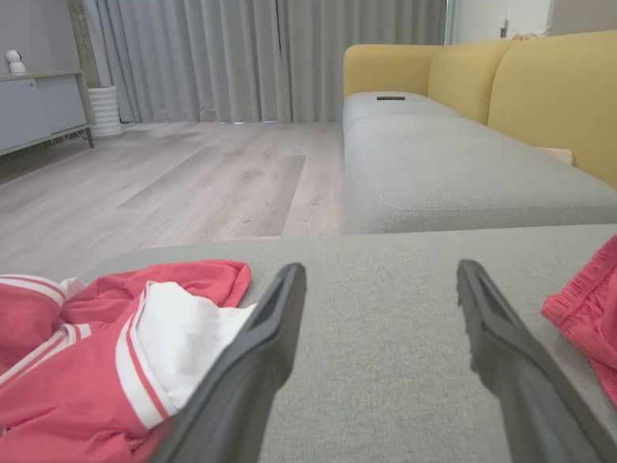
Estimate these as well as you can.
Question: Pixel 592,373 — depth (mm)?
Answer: about 244 millimeters

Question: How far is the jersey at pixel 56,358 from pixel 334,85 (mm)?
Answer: about 3819 millimeters

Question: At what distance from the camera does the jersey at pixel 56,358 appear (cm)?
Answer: about 28.0 centimeters

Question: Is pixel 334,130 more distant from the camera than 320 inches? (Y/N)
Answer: N

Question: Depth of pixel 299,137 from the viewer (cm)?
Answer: about 314.0 centimeters

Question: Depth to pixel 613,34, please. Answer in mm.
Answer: about 885 millimeters

